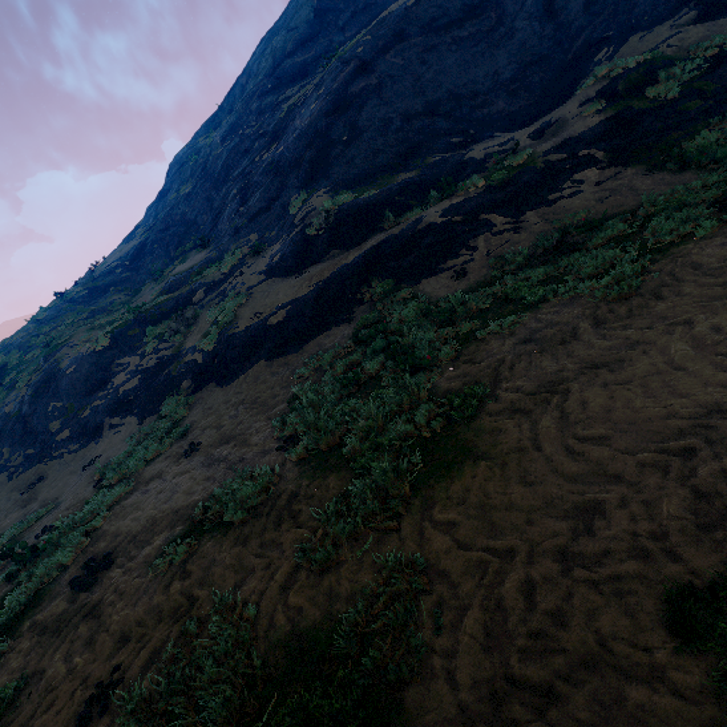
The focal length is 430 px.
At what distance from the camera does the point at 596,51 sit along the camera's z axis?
51.9 feet

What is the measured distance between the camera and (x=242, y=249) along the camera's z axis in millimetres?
18272

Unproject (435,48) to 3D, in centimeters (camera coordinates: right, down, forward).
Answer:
(302, -1322, 1814)

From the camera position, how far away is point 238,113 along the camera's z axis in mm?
31020

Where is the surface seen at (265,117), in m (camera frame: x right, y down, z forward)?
(-6.23, -15.53, 27.31)

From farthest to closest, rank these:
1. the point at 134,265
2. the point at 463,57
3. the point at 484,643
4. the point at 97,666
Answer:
the point at 134,265 > the point at 463,57 > the point at 97,666 > the point at 484,643

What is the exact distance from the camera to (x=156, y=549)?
5.68 meters

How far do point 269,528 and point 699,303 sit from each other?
5.16 metres

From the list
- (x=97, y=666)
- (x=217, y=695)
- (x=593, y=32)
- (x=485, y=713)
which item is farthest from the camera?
(x=593, y=32)

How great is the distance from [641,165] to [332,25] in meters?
27.9

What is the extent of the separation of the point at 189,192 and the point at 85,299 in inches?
390

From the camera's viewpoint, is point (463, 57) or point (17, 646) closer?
point (17, 646)

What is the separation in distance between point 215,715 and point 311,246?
43.9 feet

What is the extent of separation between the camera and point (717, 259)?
16.5 feet

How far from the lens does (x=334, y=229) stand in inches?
557

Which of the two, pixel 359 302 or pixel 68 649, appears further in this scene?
pixel 359 302

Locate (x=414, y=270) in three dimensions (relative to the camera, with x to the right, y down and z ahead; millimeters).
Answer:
(1287, -2363, 10895)

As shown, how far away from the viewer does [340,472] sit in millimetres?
4995

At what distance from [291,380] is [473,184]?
24.1 feet

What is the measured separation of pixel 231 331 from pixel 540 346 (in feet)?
32.5

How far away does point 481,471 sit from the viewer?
3.73m

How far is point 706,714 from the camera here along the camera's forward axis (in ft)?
5.55
